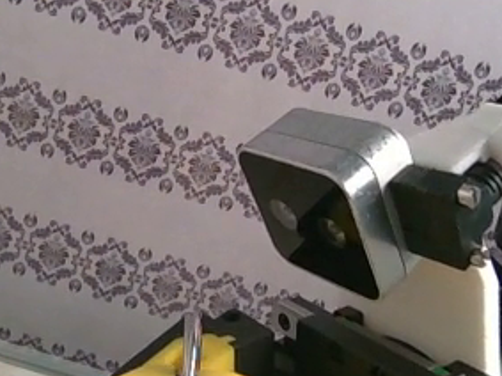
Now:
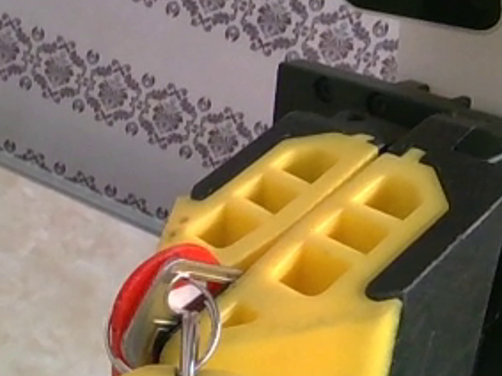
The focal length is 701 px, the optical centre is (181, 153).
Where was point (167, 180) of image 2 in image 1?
[60, 314]
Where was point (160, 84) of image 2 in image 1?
[43, 222]
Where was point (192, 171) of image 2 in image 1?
[84, 303]
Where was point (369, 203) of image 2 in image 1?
out of view
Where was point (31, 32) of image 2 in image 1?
out of view
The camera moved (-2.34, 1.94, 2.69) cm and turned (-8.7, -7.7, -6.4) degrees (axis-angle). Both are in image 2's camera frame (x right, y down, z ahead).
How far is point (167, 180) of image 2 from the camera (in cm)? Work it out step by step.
In image 1: (60, 314)
Lens distortion: small
With the camera's turn undone = (60, 314) rotated by (8.7, 7.7, 6.4) degrees = (146, 195)
Disparity in x = 146 − 167 = -21 px
Pixels from centre = 146 − 181 = -35 px
Depth = (focal length × move right − pixels from centre × move ahead) / disparity = (701 × (-2.34) − (-35) × 2.69) / (-21) = (-1640.34 − (-94.15)) / (-21) = -1546.19 / (-21) = 73.6 cm
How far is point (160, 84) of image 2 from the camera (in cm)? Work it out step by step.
In image 1: (43, 222)
Lens distortion: small
With the camera's turn undone = (43, 222) rotated by (8.7, 7.7, 6.4) degrees = (138, 105)
Disparity in x = 138 − 160 = -22 px
Pixels from centre = 138 − 181 = -43 px
Depth = (focal length × move right − pixels from centre × move ahead) / disparity = (701 × (-2.34) − (-43) × 2.69) / (-22) = (-1640.34 − (-115.67)) / (-22) = -1524.67 / (-22) = 69.3 cm
